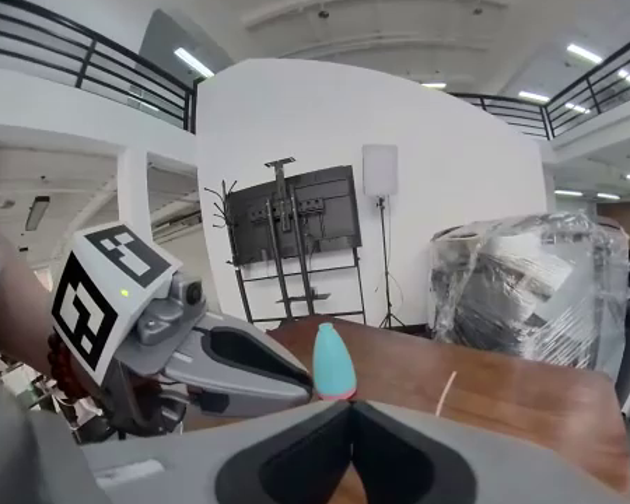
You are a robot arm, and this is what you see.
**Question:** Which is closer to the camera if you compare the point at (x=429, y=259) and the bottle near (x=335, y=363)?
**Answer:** Between the point at (x=429, y=259) and the bottle near (x=335, y=363), the lens is nearest to the bottle near (x=335, y=363).

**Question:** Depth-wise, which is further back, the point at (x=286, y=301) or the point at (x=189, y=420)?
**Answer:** Depth comparison of the point at (x=286, y=301) and the point at (x=189, y=420): the farther is the point at (x=286, y=301).

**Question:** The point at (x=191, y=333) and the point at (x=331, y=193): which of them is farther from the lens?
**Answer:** In terms of distance to the camera, between the point at (x=191, y=333) and the point at (x=331, y=193) the larger belongs to the point at (x=331, y=193).

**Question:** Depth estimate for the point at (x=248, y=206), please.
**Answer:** The point at (x=248, y=206) lies at roughly 184 cm from the camera.

